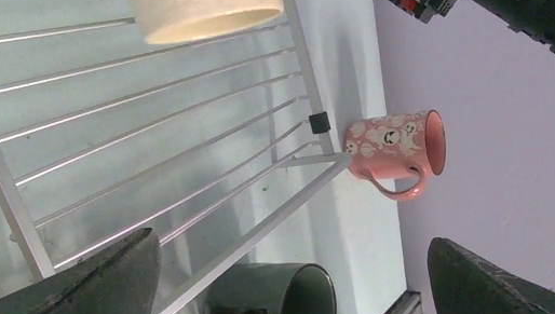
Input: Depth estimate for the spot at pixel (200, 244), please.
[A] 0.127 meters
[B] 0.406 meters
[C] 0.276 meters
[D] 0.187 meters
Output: B
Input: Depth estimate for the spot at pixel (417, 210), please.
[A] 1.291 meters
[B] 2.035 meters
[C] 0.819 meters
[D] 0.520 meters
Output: C
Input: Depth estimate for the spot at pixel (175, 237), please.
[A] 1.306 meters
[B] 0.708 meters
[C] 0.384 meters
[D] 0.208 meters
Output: C
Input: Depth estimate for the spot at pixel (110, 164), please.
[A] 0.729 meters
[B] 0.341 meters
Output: B
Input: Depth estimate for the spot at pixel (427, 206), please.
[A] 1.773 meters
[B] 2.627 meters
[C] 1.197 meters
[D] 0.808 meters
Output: D
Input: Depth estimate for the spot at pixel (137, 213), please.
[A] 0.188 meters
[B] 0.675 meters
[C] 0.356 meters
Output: C
